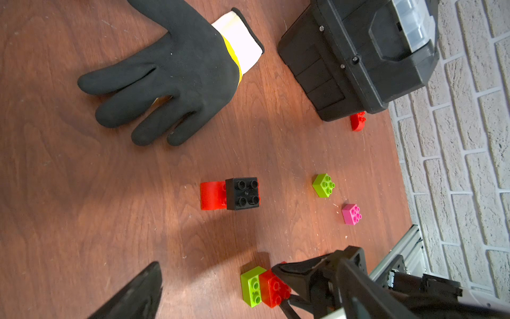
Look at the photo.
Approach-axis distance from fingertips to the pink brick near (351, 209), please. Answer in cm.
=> roughly 24.2 centimeters
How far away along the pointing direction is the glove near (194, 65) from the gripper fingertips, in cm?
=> roughly 19.2 centimeters
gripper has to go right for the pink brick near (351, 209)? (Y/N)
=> Y
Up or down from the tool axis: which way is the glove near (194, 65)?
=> up
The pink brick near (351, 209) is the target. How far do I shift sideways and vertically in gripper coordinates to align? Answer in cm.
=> right by 21.8 centimeters; down by 17.0 centimeters
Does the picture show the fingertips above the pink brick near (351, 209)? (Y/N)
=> N
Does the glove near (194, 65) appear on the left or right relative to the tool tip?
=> left
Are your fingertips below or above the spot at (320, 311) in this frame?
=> above
